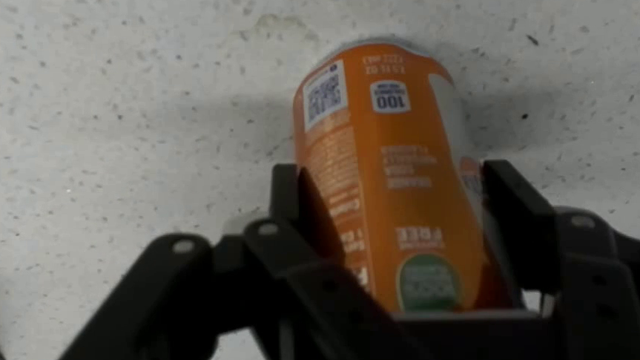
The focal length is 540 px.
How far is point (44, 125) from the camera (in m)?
0.190
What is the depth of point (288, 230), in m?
0.124
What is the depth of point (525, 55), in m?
0.180
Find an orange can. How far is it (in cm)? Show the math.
Location: (394, 131)
Endpoints: (312, 205), (477, 163)
Size in pixels = √((477 − 312)² + (205 − 163)²) = 170 px
True size ≈ 4.7 cm
Distance = focal length × true size ÷ size in pixels = 540 × 4.7 ÷ 170 = 14.9 cm
